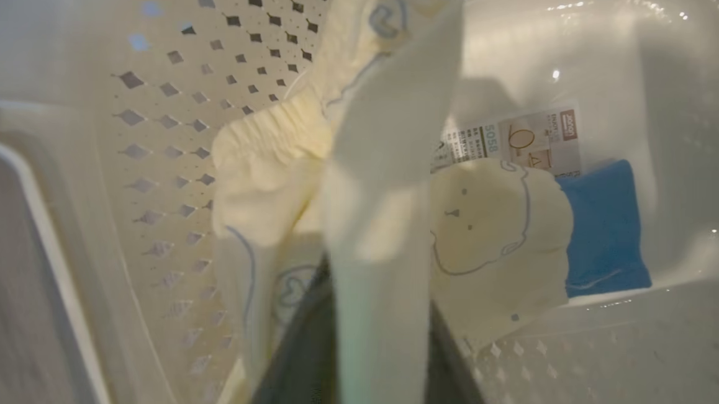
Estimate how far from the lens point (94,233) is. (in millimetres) roughly 141 mm
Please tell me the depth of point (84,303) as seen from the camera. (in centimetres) roughly 13.2 cm
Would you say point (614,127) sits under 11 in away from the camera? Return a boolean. true
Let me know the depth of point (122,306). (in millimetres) roughly 149 mm
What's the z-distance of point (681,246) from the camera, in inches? roughly 6.8 in
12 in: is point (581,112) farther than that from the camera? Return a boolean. false
